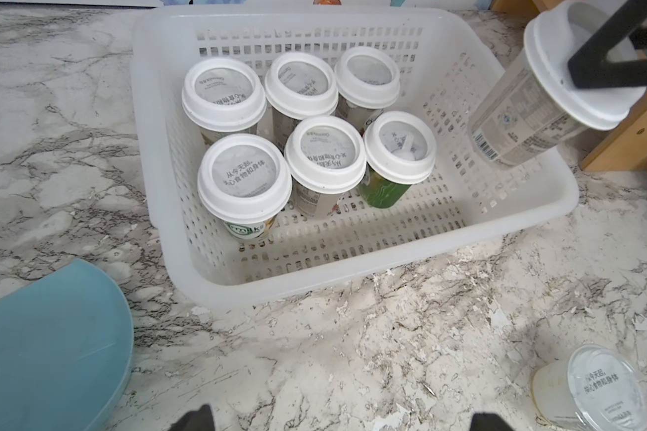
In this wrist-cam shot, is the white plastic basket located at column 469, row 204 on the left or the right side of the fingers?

Right

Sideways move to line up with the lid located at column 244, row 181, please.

Left 7.2 cm

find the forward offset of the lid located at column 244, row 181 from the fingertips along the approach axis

18.1 cm

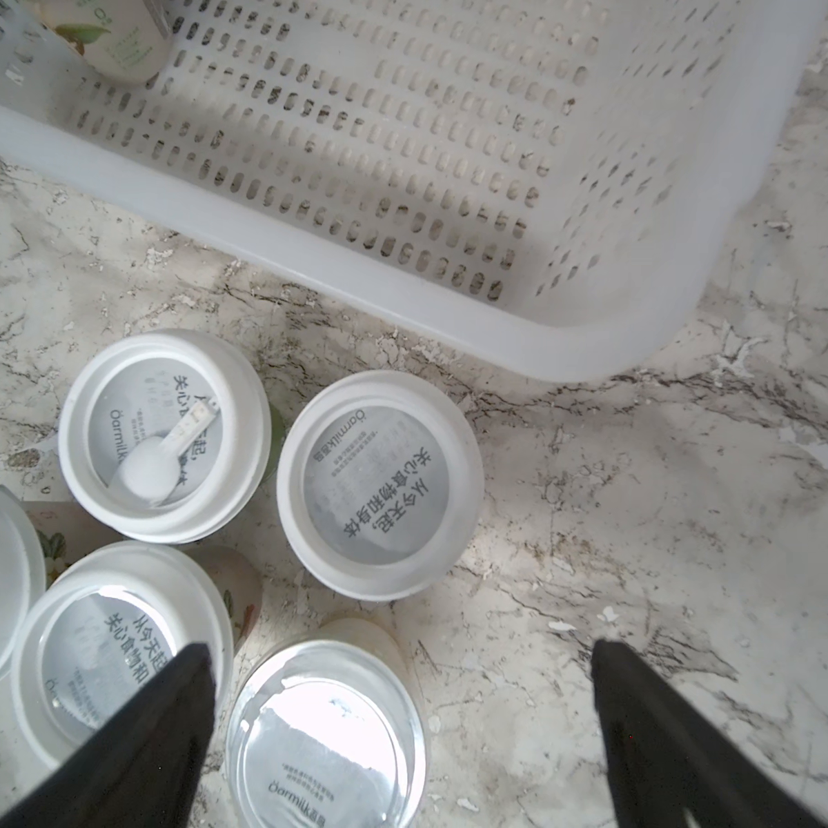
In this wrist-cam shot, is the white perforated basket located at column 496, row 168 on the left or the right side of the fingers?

Right

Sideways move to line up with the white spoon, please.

Left 8.5 cm

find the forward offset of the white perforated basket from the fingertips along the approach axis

19.5 cm

